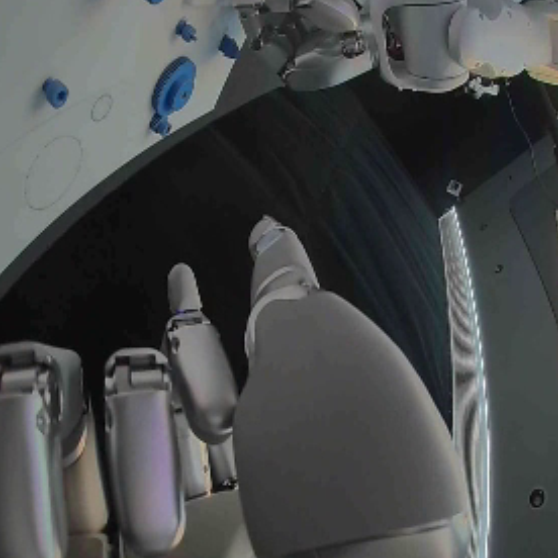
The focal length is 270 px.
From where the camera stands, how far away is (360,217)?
1.32 m

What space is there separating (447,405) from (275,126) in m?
1.48

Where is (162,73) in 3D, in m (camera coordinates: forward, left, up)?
(0.251, 0.118, 0.180)

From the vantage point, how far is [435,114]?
208.6 cm

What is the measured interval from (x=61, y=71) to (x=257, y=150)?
875 millimetres

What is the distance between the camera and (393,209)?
66.39 inches

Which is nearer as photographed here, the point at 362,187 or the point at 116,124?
the point at 116,124

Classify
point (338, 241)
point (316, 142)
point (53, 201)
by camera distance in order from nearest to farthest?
1. point (53, 201)
2. point (338, 241)
3. point (316, 142)

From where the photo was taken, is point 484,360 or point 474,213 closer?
point 484,360

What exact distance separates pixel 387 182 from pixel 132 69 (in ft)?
6.17

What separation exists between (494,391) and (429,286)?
66.5cm

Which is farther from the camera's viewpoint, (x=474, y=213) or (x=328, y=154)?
(x=474, y=213)

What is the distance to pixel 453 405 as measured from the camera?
4.467ft

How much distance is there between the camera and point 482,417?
1.18 m

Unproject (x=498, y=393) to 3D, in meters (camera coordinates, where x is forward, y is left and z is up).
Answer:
(1.174, -1.216, -0.448)

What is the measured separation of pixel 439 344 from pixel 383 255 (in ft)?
2.02

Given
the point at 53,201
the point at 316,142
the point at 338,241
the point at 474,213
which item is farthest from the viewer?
the point at 474,213

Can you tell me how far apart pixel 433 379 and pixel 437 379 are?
0.06 metres

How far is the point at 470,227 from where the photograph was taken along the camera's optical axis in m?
2.04

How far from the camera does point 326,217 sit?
3.614ft

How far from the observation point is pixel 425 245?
1.89 meters

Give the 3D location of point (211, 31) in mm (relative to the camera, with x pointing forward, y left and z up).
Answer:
(274, 73, 237)

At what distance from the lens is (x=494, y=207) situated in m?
1.89
